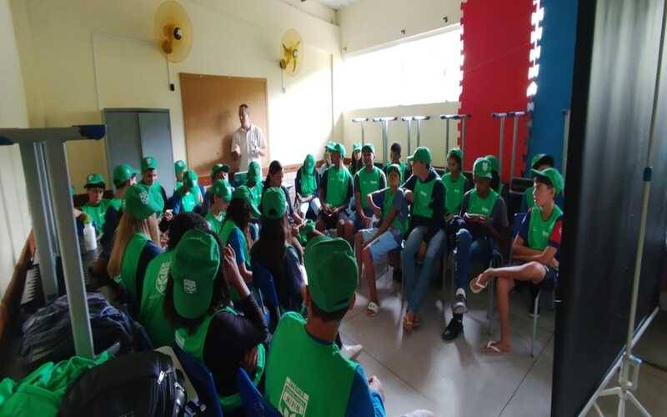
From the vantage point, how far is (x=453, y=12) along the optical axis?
5164 millimetres

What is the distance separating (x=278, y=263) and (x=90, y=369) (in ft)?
3.68

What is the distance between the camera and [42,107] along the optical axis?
413 centimetres

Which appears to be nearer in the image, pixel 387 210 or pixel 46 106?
pixel 387 210

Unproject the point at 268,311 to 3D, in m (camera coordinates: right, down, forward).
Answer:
(-0.34, 0.55, 1.91)

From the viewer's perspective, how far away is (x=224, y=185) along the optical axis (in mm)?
2848

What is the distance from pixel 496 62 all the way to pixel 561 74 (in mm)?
874

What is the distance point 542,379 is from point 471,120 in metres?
3.72

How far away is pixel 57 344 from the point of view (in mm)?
1119

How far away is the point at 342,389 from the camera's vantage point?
907 mm

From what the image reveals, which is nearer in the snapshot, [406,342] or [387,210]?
[406,342]

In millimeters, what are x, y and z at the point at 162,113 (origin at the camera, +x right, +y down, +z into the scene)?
(-2246, -1258, 4727)

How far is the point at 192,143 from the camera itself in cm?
536

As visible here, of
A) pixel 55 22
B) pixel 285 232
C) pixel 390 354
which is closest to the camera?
pixel 285 232

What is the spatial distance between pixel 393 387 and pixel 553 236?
1.42 meters

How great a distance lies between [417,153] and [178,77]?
3791 millimetres

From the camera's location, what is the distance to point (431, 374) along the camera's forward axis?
2.20 m

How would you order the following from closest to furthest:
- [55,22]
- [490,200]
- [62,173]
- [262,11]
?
[62,173] → [490,200] → [55,22] → [262,11]

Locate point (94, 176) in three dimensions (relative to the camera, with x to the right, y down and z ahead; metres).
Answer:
(-2.09, -0.28, 3.14)

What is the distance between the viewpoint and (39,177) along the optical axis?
3.50 feet

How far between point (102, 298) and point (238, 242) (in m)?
0.82

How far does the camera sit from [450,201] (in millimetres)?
3492

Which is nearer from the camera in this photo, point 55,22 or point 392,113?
point 55,22
